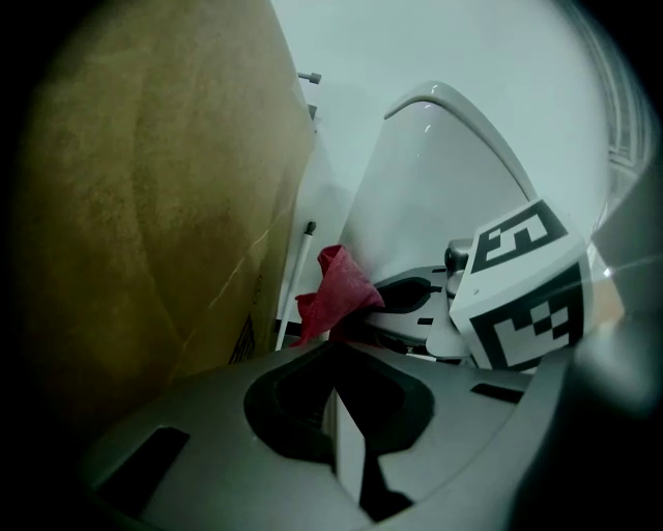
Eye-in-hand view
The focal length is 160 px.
The range from the camera to the spot at column 320, row 354 is 8.7cm.
Out of the spot at column 289, row 319 and the spot at column 380, row 122, the one further from the camera is the spot at column 289, row 319.
The distance from the camera to the spot at column 322, row 136 is 25.9cm.
Comparing the spot at column 276, row 122 and the spot at column 370, row 144, the more distant object is the spot at column 370, row 144.
